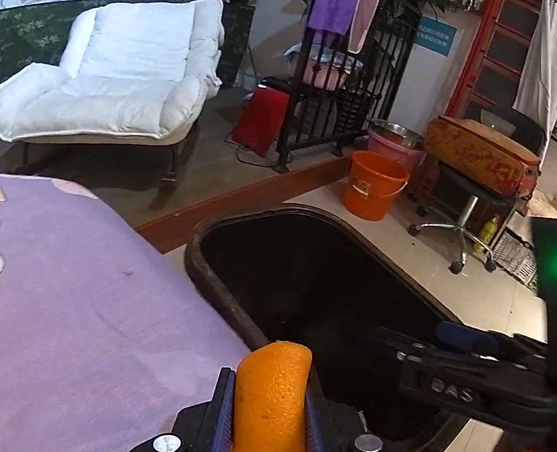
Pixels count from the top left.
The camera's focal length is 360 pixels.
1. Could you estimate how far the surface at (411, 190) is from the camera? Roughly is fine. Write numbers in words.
two hundred three centimetres
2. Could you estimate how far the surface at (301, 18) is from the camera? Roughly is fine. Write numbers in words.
two hundred thirty-three centimetres
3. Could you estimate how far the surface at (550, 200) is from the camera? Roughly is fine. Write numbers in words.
one hundred fifty-nine centimetres
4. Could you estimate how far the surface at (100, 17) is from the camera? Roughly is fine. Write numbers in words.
one hundred forty-three centimetres
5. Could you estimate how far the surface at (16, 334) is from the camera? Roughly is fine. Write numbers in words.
seventeen centimetres
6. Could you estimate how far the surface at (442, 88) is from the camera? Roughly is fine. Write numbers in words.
one hundred ninety-three centimetres
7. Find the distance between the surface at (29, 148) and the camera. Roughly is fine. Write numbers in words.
one hundred nineteen centimetres
